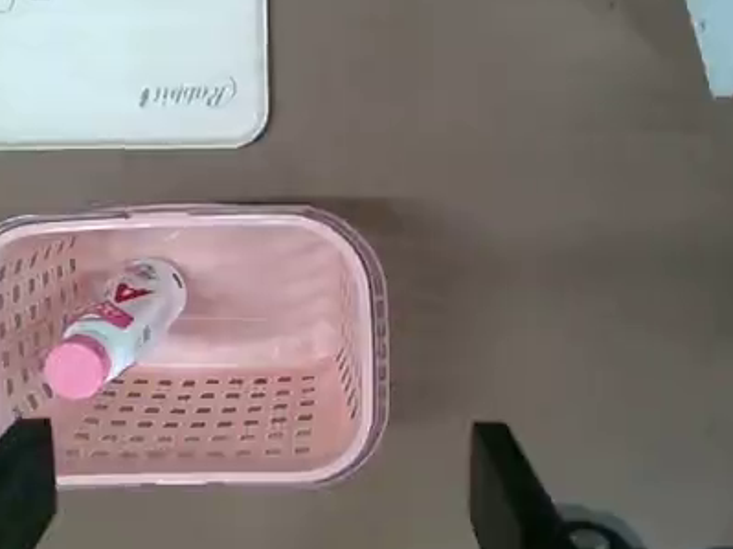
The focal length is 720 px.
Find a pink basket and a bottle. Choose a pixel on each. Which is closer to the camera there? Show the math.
Pink basket: at (261, 392), depth ~ 62.6 cm
Bottle: at (144, 300), depth ~ 55.6 cm
Comparison: 55.6 < 62.6
Closer to the camera: bottle
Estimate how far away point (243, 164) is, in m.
0.644
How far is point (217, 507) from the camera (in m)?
0.692
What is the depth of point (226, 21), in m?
0.625
